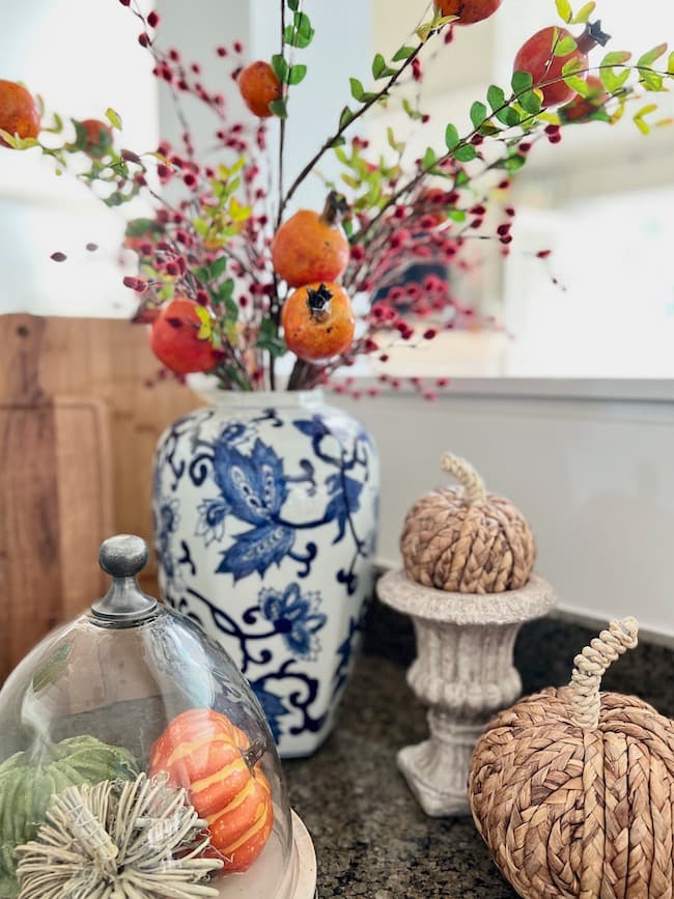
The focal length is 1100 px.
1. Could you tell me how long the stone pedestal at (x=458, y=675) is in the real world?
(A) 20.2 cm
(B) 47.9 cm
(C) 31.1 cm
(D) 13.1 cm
A
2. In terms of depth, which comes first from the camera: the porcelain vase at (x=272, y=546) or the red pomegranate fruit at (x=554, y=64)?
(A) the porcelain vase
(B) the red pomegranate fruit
B
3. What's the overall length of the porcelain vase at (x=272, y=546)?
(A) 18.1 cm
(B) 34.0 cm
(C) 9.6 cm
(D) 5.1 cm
B
